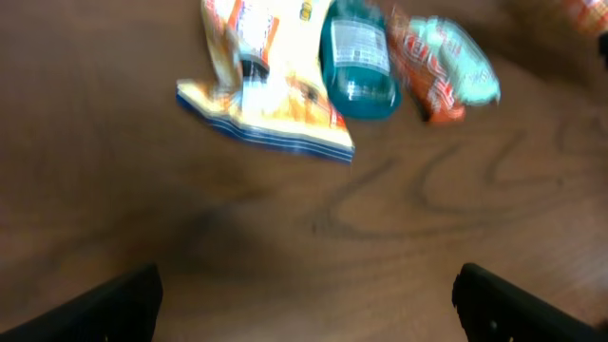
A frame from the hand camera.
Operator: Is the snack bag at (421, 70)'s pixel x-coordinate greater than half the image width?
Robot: Yes.
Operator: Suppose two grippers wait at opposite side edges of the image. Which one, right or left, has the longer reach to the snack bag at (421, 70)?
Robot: Left.
